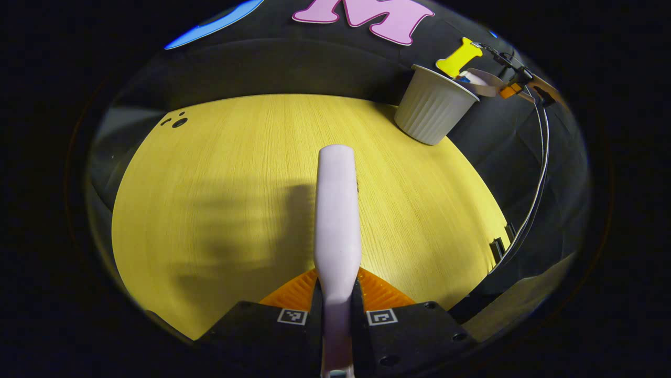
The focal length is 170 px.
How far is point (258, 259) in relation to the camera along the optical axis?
0.155 metres

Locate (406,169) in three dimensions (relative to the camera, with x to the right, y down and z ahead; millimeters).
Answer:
(132, -45, 285)

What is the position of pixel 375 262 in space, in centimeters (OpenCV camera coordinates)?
(4.9, 9.6, 18.0)

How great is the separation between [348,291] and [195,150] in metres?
0.313

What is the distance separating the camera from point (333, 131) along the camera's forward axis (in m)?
0.297

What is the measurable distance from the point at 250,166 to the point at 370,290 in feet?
0.725

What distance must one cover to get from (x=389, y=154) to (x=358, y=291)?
0.883 ft

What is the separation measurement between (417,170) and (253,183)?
0.927 ft

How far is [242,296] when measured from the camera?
125mm

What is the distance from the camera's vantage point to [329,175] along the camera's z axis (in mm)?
145

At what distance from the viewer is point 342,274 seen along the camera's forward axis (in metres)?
0.107

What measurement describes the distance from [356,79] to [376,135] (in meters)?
0.219

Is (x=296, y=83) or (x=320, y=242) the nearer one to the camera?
(x=320, y=242)

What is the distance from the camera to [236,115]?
272 millimetres

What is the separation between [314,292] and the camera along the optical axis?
4.09 inches

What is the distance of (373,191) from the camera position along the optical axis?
0.240m

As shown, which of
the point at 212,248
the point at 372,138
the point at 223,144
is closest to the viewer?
the point at 212,248

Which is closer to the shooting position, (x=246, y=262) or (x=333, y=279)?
(x=333, y=279)

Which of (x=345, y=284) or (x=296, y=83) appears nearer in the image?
(x=345, y=284)

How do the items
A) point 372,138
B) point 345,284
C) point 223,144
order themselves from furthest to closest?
point 372,138, point 223,144, point 345,284

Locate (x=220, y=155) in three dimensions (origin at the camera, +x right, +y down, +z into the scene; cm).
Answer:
(-17.7, -6.4, 21.2)

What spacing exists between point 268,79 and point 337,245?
0.432 m

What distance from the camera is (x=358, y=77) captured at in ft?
1.163
